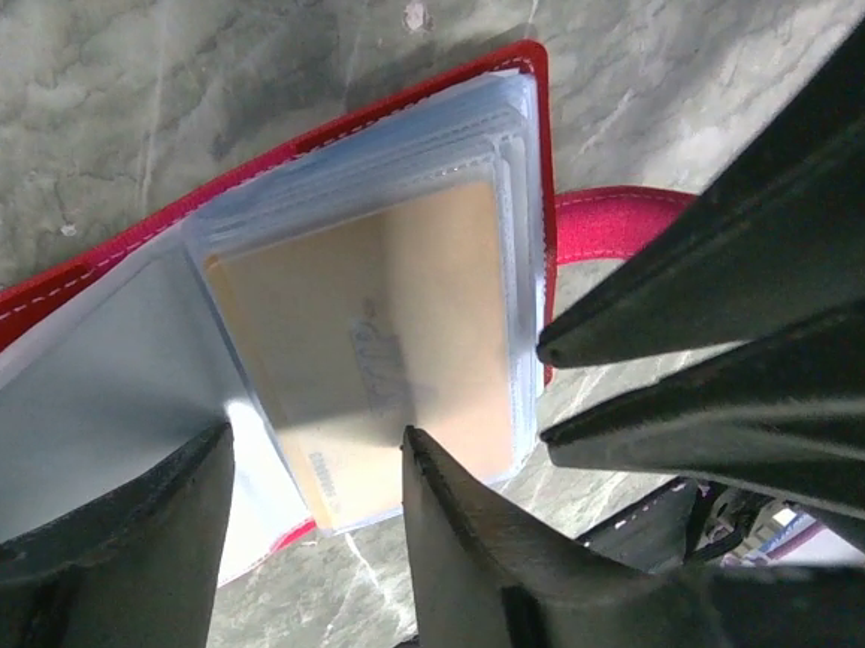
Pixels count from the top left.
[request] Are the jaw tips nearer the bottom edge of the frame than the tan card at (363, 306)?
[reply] Yes.
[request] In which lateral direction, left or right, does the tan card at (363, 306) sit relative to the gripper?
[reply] I'd say right.
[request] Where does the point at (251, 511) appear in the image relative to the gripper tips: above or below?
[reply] The point at (251, 511) appears below the gripper tips in the image.
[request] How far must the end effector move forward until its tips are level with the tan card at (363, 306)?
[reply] 0.008 meters ahead.
